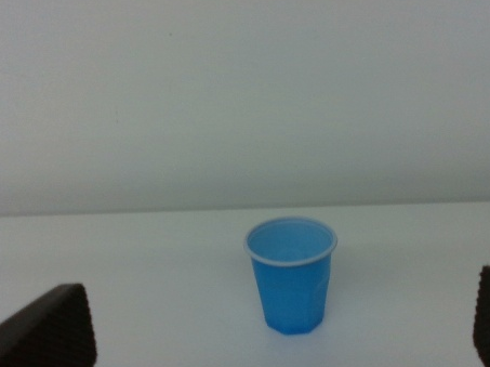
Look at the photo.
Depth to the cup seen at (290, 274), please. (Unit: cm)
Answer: 34.3 centimetres
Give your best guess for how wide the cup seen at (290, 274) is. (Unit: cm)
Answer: 5.7 centimetres
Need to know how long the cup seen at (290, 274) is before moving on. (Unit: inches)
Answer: 3.5 inches
